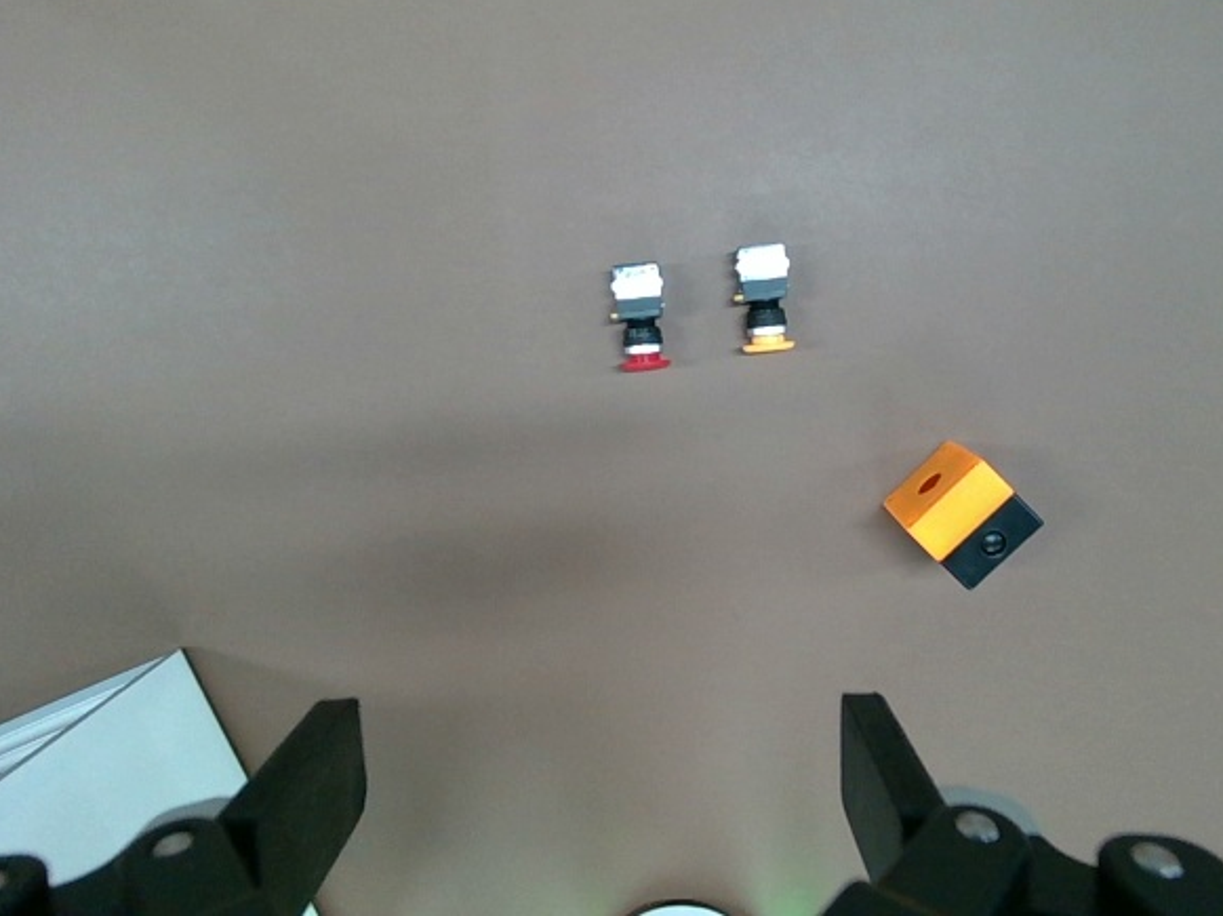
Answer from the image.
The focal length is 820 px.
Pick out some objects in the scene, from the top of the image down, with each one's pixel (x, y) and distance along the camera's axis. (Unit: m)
- orange and black block: [763, 270]; 0.583 m
- orange and black block: [956, 506]; 0.559 m

